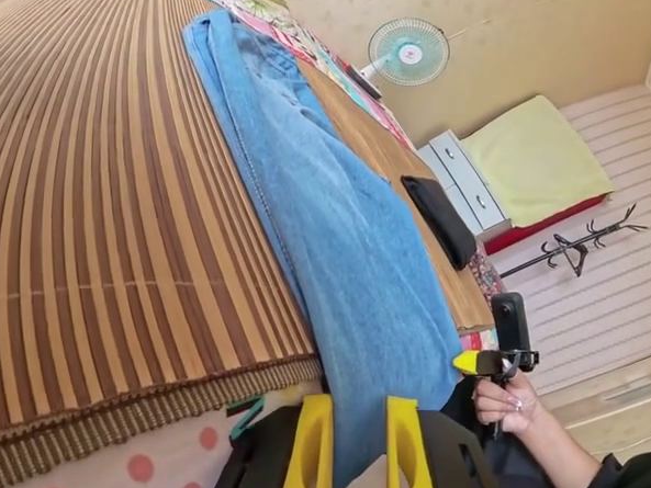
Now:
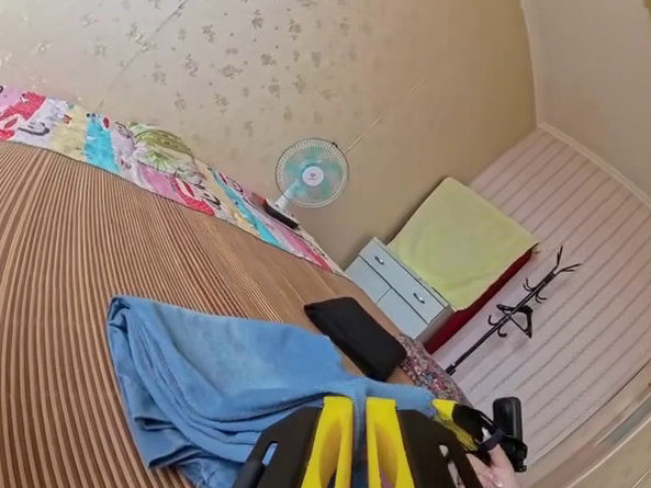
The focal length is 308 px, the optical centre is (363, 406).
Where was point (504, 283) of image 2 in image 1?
[569, 216]
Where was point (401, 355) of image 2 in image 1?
[473, 251]
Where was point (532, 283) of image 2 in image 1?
[596, 226]
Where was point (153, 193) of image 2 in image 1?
[259, 34]
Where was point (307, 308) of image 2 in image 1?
[404, 179]
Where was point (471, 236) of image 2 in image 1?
[550, 159]
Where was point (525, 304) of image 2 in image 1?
[582, 243]
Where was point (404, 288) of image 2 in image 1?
[468, 188]
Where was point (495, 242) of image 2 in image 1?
[572, 174]
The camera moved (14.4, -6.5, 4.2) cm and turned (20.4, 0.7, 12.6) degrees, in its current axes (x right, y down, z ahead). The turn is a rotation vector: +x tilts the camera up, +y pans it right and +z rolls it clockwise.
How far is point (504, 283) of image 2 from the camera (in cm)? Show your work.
Match in image 1: (569, 216)
Lens distortion: too large to triangulate
Depth ≈ 224.2 cm
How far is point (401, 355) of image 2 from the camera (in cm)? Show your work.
Match in image 1: (473, 251)
Lens distortion: too large to triangulate
Depth ≈ 94.9 cm
